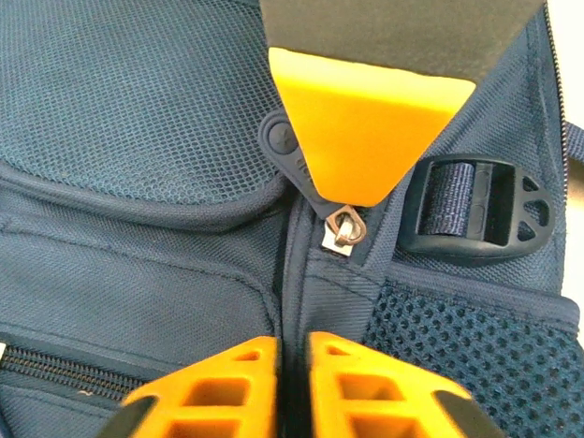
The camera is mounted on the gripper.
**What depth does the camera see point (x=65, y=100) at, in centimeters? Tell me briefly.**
Point (x=65, y=100) sits 11.8 centimeters from the camera.

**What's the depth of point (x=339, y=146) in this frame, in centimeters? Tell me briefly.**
Relative to the camera, point (x=339, y=146) sits at a depth of 7.0 centimeters.

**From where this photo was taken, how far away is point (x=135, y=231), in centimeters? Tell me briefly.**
From the viewpoint of this photo, point (x=135, y=231) is 11.7 centimeters away.

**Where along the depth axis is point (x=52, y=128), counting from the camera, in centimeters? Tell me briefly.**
The range from the camera to point (x=52, y=128) is 11.5 centimeters.

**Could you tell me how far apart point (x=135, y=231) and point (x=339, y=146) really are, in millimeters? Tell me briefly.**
The 3D distance between point (x=135, y=231) and point (x=339, y=146) comes to 78 millimeters.

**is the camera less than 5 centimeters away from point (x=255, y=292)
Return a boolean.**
false

